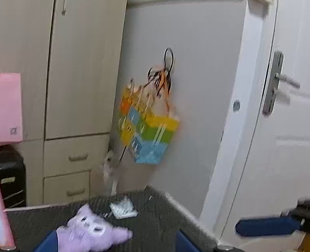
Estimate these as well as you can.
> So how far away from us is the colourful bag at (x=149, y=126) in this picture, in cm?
102.0 centimeters.
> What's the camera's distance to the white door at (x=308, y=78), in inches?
42.3 inches.
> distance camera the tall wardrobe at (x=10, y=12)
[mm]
963 millimeters.
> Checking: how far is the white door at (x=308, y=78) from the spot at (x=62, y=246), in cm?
109.2 centimeters.
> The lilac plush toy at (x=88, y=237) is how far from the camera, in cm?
39.1 centimeters.
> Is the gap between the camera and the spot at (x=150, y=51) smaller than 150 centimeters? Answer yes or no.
Yes.
